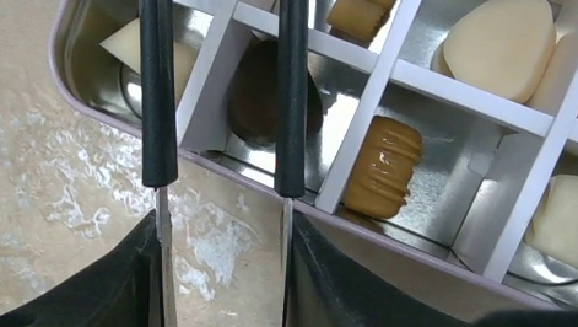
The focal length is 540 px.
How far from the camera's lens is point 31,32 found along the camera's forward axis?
0.207 metres

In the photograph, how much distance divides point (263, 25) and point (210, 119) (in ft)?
0.107

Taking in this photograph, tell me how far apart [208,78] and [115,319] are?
8.7cm

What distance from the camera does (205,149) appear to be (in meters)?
0.167

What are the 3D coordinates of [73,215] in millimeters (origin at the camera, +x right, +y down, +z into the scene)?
(-87, 21, 207)

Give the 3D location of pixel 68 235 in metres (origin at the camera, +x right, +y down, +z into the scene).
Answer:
(-0.090, 0.029, 0.208)

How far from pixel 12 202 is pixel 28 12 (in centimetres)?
7.8

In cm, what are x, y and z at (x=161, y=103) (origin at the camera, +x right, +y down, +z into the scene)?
(-2.9, -1.3, 11.7)

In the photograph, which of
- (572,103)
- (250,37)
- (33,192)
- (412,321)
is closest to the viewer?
(412,321)

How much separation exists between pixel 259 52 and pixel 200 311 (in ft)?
0.333

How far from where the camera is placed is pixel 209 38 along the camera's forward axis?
5.77 inches

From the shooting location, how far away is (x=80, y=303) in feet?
0.260

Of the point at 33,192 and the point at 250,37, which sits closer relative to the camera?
the point at 250,37

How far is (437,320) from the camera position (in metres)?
0.075

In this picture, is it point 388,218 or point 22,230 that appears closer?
point 388,218

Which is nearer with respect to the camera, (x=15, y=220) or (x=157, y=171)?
(x=157, y=171)

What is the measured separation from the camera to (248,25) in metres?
0.150

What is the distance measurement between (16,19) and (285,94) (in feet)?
0.480

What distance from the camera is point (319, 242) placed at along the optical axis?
11.5 centimetres

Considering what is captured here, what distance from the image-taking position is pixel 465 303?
0.632 ft

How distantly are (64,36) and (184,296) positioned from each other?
4.16 inches

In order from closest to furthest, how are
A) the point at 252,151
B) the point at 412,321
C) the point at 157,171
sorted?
the point at 412,321 → the point at 157,171 → the point at 252,151

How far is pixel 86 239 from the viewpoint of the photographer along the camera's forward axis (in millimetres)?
207
